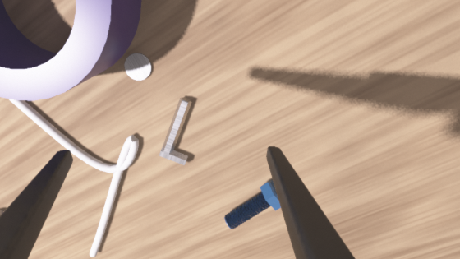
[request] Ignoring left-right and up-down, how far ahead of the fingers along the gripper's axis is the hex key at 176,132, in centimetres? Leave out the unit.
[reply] 7.6
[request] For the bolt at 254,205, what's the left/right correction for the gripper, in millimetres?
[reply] right 51
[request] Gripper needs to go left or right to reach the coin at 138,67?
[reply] left
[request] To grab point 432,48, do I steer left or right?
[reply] right
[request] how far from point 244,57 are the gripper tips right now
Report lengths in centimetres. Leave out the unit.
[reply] 9.8
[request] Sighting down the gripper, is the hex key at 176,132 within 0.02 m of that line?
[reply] No.
